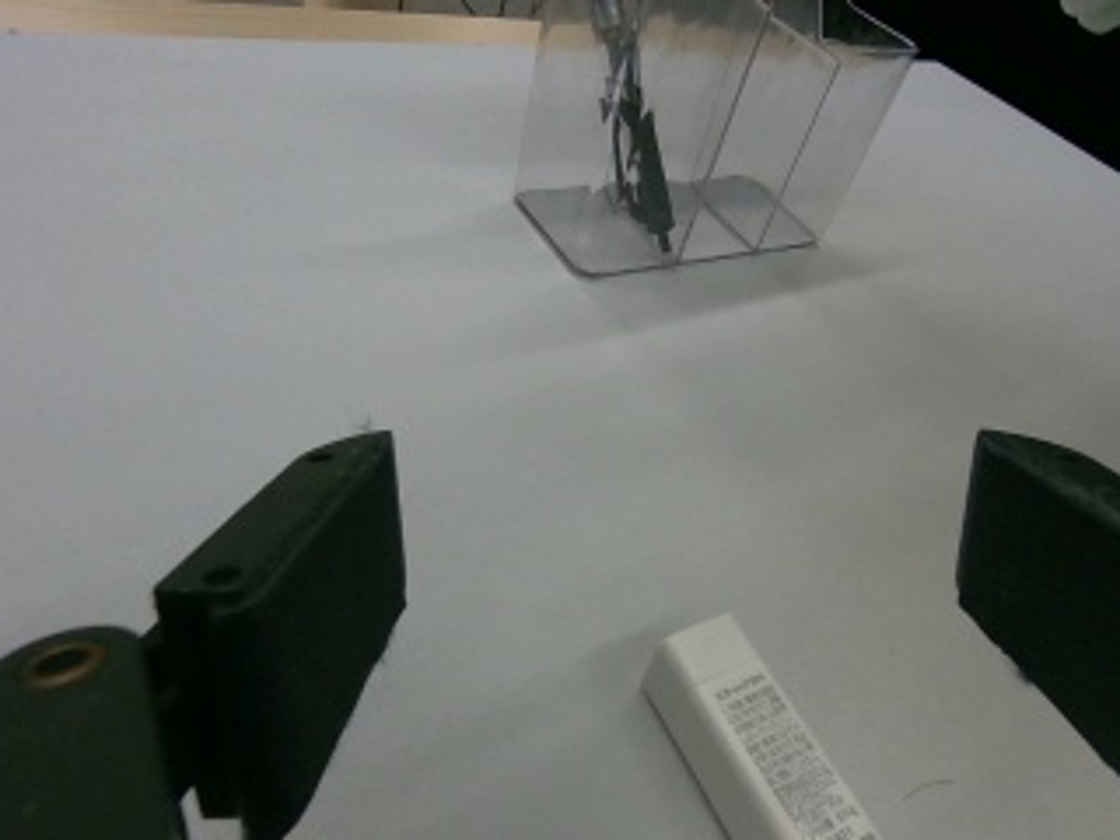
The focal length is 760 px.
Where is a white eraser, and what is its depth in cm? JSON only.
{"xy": [778, 796], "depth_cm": 13.6}
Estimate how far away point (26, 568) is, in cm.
15.2
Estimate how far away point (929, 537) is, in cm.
22.5
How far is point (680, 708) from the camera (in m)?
0.153
